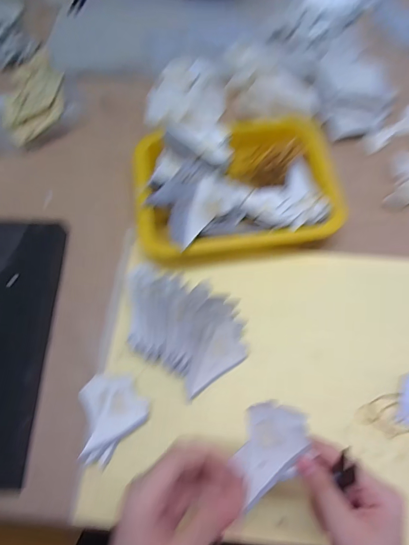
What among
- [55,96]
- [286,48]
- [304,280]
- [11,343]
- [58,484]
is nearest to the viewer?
[58,484]

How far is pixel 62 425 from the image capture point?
34.9 cm

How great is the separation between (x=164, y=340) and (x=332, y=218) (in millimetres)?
251

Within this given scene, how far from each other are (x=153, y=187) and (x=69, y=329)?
0.662 ft

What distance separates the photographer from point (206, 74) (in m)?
0.56

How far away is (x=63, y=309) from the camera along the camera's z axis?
0.40 metres

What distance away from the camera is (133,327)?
0.38 meters

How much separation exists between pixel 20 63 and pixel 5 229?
0.35m

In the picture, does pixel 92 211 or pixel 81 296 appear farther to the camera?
pixel 92 211

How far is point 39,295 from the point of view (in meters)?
0.40

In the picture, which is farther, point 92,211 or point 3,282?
point 92,211

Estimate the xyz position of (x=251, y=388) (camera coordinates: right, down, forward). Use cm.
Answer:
(5.2, 12.8, 35.7)

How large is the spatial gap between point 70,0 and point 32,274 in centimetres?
58.8

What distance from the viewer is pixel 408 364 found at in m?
0.36

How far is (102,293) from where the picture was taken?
415 millimetres

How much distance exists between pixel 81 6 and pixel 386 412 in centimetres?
83.8

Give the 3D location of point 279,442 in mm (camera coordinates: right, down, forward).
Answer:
(60, 135, 255)

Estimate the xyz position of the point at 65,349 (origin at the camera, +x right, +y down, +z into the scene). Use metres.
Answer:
(-0.160, 0.090, 0.383)

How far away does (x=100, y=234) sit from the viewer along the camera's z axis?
1.495 feet

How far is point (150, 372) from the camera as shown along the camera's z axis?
365mm

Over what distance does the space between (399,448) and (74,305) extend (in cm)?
39.3

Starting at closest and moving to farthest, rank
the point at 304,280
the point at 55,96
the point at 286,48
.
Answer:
the point at 304,280, the point at 55,96, the point at 286,48

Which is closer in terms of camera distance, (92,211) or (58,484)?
(58,484)
